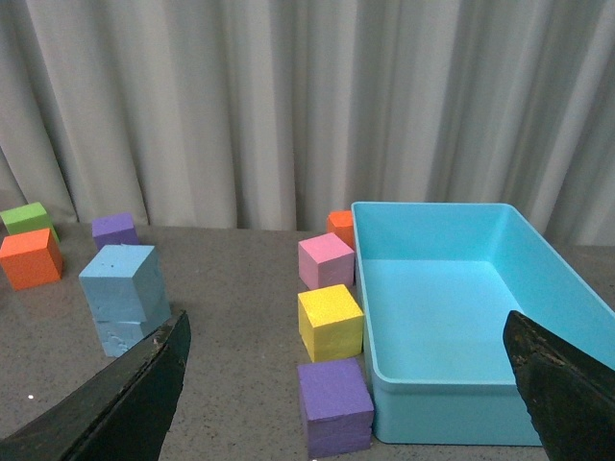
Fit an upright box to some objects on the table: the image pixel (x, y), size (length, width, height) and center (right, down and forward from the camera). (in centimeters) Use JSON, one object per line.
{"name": "purple cube", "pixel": [336, 405], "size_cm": [6.0, 5.9, 5.8], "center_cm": [2.3, 16.8, 35.3]}

